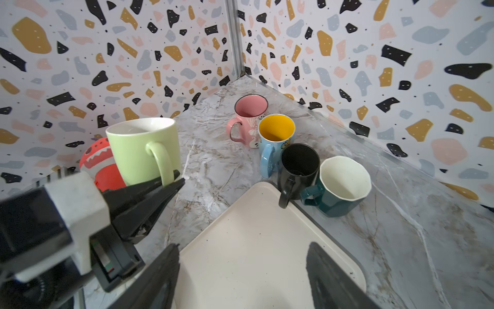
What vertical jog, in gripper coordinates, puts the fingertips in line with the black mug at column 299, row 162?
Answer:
11.5 cm down
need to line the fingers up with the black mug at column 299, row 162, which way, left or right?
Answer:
Right
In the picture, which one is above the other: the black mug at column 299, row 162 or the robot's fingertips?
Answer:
The black mug at column 299, row 162
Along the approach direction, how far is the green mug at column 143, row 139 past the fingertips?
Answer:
Approx. 12.4 cm
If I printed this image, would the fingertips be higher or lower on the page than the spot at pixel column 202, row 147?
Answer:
Lower
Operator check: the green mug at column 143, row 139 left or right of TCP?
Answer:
Left
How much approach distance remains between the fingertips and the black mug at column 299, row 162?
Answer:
Approx. 29.2 cm
